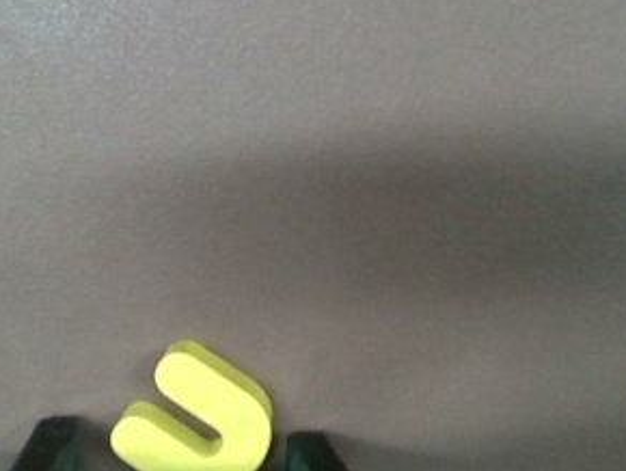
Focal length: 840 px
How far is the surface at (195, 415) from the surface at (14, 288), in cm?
4.1 centimetres
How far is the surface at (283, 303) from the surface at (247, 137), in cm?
3.1 centimetres
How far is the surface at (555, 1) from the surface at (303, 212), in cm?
5.6 centimetres
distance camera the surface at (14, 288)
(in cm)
15.3 centimetres
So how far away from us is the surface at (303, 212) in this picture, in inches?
5.9 inches
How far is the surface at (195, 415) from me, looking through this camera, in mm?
149 millimetres
